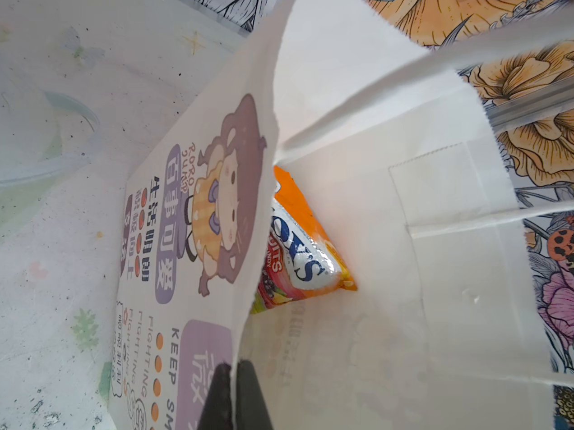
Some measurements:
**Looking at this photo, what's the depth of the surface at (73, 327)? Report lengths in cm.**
around 24.9 cm

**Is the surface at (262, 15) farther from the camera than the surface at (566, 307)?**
no

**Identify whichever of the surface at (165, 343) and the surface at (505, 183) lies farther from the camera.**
the surface at (505, 183)

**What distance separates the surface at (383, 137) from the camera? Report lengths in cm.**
around 21.0 cm

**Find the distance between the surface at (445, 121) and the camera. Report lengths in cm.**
around 18.7 cm

